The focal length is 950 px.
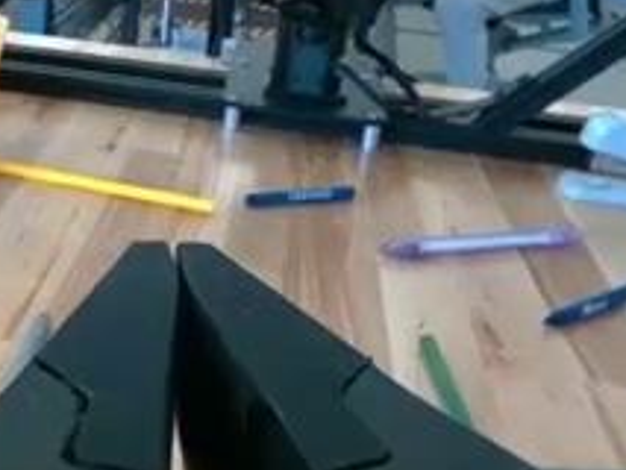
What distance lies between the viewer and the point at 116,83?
2.478 feet

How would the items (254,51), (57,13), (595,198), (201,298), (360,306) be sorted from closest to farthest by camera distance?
(201,298)
(360,306)
(595,198)
(254,51)
(57,13)

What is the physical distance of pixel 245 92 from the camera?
2.488ft

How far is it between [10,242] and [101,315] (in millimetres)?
458

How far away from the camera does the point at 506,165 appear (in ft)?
2.504

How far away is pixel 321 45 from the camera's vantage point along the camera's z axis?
0.744 meters

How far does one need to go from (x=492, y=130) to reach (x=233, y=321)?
70.5cm

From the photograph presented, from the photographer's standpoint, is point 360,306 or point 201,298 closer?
point 201,298

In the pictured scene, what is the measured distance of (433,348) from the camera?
19.64 inches

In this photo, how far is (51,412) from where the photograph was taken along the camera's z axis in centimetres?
6.6

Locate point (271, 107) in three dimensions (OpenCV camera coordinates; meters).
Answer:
(-0.033, -0.100, 0.747)

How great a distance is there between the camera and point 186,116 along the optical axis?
752 millimetres

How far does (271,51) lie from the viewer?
837 mm

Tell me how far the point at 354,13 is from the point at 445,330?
0.314 meters

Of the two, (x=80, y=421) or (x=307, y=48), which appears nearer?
(x=80, y=421)

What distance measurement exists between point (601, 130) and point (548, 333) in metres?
0.231

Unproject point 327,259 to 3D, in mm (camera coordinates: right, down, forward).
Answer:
(6, 13, 567)

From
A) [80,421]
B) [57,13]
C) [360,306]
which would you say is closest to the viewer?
[80,421]

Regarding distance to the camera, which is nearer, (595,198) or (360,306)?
(360,306)

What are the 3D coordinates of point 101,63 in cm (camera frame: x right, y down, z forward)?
(-18.1, -14.7, 79.6)

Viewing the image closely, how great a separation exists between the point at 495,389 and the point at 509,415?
0.066ft

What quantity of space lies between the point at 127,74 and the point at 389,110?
0.214 metres

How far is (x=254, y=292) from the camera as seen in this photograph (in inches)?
3.62
